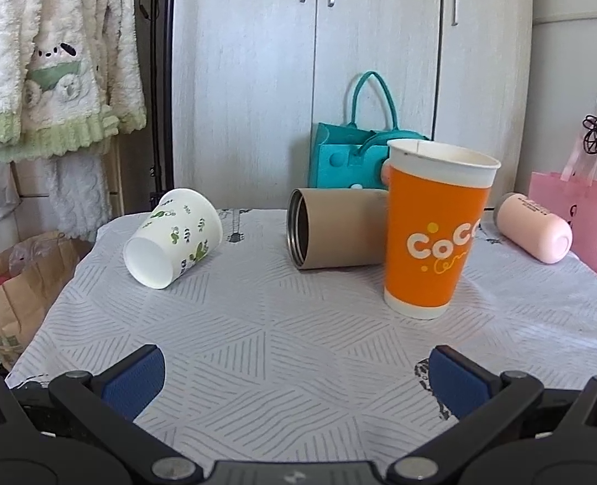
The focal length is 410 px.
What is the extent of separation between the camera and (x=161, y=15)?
0.941 m

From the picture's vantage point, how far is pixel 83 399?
78mm

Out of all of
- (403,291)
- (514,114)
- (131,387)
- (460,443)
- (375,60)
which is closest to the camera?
(460,443)

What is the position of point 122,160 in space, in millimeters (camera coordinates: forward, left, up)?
(1067, 491, 233)

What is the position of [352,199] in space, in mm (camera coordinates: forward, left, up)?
(374, -50, 40)

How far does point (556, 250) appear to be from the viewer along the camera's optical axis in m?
0.425

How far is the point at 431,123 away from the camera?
3.479ft

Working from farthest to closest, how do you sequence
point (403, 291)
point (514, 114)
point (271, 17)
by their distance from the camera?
point (514, 114) → point (271, 17) → point (403, 291)

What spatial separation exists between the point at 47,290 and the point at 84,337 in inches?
29.01

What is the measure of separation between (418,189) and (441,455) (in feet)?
0.789

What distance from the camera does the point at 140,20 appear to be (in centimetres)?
101.2

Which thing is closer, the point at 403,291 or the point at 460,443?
the point at 460,443

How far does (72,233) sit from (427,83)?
999mm

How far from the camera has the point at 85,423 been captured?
0.068 m

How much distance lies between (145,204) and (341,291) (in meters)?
1.008

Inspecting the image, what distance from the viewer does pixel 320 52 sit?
93.2 centimetres

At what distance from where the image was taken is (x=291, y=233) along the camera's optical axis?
0.416m

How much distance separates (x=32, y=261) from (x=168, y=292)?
2.369 feet

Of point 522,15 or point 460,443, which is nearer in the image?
point 460,443

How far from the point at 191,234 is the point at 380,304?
172 mm

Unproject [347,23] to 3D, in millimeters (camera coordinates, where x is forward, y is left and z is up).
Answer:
(913, -122, 541)

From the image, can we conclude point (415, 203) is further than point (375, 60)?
No

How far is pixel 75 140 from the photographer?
2.003ft
